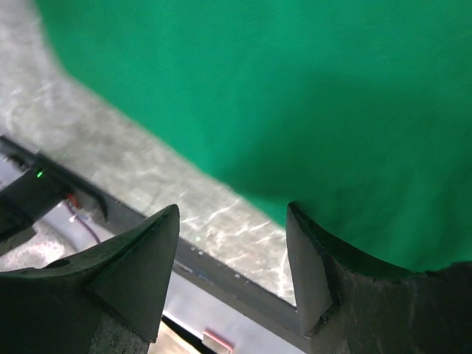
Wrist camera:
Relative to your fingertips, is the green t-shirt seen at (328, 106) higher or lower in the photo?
higher

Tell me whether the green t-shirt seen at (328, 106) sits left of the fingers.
no

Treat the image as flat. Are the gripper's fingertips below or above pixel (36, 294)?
above

